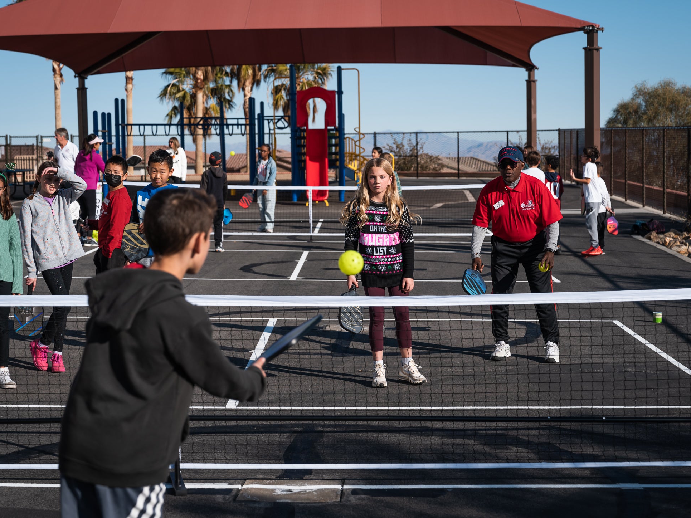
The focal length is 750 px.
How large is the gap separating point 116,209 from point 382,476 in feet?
12.4

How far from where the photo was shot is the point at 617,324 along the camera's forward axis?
9.06m

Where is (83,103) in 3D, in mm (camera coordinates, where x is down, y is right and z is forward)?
(-4354, -7307, 21152)

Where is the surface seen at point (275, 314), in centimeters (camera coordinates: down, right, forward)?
(71, -89, 957)

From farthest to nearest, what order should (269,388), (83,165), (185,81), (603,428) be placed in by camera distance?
1. (185,81)
2. (83,165)
3. (269,388)
4. (603,428)

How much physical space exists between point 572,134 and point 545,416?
104 ft

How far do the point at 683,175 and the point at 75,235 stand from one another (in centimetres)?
1898

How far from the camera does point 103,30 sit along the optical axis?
17581 mm

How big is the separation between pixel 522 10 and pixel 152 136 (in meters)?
15.1

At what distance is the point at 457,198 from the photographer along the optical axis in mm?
28459

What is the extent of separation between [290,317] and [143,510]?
6.87m

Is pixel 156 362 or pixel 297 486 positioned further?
pixel 297 486

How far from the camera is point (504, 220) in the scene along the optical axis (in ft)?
24.0

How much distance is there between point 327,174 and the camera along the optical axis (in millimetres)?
24964

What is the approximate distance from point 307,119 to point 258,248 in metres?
10.3

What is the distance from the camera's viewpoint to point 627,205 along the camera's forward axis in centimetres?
2425

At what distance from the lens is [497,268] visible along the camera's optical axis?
24.4 feet

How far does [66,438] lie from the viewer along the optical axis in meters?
2.46

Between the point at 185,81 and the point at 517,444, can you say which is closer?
the point at 517,444

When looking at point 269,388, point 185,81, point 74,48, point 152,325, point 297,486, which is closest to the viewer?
point 152,325

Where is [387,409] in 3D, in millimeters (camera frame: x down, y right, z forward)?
(1214, 341, 6074)

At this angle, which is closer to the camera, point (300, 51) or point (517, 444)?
point (517, 444)

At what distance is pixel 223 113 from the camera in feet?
88.0
